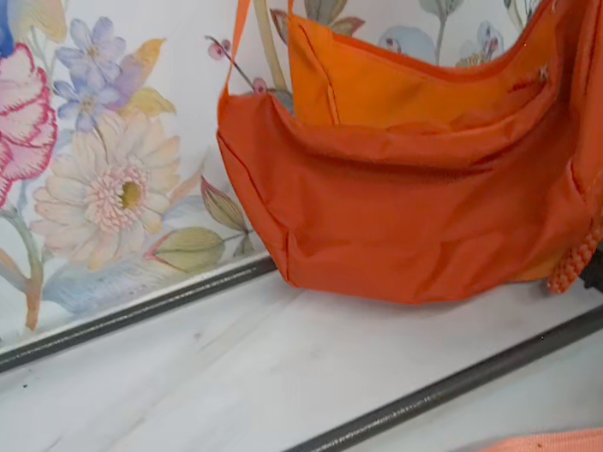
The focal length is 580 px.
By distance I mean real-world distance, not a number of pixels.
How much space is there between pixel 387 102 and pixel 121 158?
0.727 ft

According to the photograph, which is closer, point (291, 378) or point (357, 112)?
point (291, 378)

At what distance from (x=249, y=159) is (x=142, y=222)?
15.8cm

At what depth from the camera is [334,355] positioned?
0.396 meters

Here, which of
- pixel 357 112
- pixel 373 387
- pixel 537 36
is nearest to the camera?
pixel 373 387

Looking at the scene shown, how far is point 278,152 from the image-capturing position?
0.409 meters

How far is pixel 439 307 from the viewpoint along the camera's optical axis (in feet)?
1.383

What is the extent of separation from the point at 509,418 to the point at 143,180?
1.122ft

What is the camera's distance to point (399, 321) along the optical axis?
1.365 ft

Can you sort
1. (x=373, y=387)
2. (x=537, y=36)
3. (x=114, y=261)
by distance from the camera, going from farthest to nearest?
(x=114, y=261)
(x=537, y=36)
(x=373, y=387)

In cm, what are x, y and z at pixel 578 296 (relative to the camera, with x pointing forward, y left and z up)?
(40.9, -19.8, -4.9)

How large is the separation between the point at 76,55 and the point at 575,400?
0.413m

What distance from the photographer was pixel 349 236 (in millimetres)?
399

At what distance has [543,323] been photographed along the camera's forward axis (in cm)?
39.3

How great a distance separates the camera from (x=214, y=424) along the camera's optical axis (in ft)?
1.172

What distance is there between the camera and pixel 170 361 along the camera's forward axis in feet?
1.352

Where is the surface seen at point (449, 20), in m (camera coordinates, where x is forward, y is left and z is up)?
(0.571, -0.139, 0.176)

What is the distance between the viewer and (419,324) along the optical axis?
0.411m

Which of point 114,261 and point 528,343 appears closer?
point 528,343

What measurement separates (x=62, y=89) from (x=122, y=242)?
0.127 metres

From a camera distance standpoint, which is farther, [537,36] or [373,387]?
[537,36]

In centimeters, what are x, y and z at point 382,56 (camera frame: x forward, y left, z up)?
(44.3, -5.9, 11.3)

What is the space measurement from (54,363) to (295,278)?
0.643 feet
